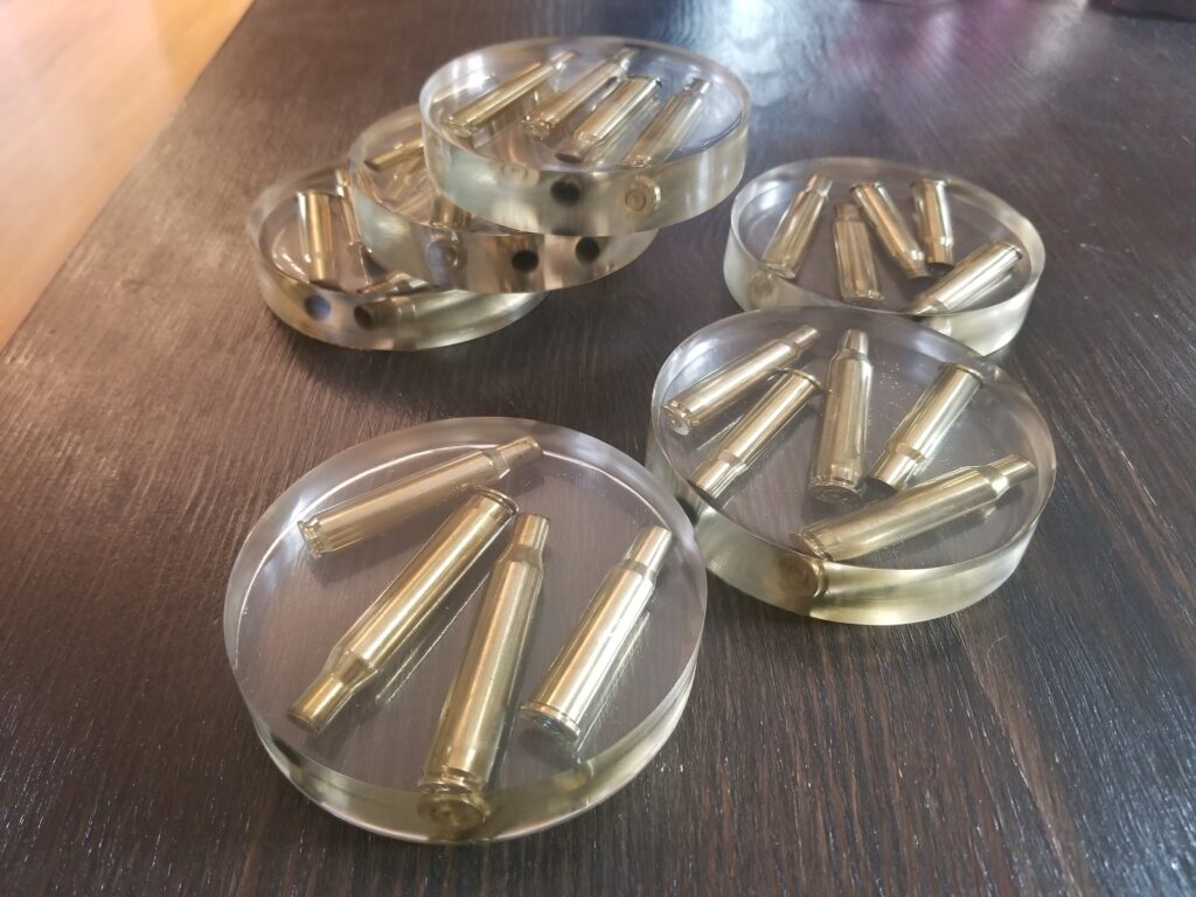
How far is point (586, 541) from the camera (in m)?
0.181
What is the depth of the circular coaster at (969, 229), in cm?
29.6
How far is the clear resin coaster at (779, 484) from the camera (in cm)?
22.8
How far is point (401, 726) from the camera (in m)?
0.181
